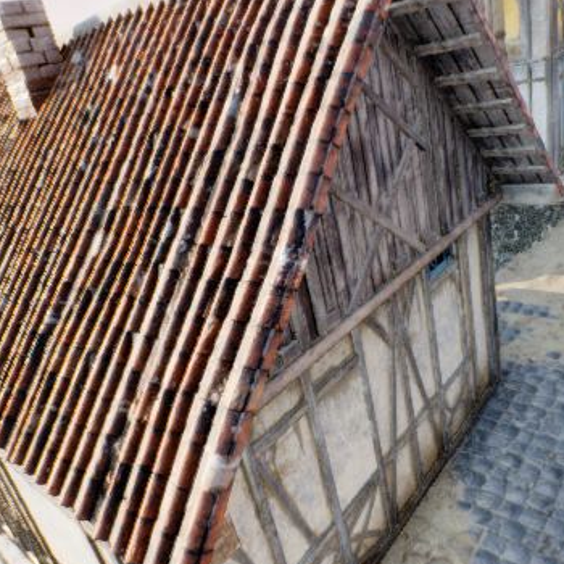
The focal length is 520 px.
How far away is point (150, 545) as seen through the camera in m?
2.66

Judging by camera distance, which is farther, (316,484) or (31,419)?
(316,484)

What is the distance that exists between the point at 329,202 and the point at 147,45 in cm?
244

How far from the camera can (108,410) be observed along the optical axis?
326 centimetres

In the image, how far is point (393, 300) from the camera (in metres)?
5.27

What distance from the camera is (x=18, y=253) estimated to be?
16.2 feet

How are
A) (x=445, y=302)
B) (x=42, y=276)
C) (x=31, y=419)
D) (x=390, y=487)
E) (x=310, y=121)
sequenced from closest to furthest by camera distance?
(x=310, y=121) → (x=31, y=419) → (x=42, y=276) → (x=390, y=487) → (x=445, y=302)

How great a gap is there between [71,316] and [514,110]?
4461 mm

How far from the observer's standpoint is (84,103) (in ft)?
17.2

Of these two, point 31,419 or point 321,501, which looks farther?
point 321,501

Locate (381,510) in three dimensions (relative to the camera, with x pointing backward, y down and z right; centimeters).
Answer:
(-560, 248, 108)

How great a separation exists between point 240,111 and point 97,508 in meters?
2.66

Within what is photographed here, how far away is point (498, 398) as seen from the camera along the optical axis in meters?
7.59

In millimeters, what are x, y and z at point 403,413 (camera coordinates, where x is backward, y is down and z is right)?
(-5758, 1467, 1364)

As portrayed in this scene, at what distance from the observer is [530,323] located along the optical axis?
921 centimetres

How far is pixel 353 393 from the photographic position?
496cm

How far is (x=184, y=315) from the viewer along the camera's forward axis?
316cm

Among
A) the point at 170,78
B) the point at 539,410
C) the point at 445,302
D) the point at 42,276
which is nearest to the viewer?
the point at 170,78

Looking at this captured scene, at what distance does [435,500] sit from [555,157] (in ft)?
34.3

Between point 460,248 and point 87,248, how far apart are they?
4.40 m

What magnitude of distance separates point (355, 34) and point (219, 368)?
2.06 metres

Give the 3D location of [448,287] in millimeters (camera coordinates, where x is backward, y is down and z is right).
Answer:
(-6283, 67, 2044)
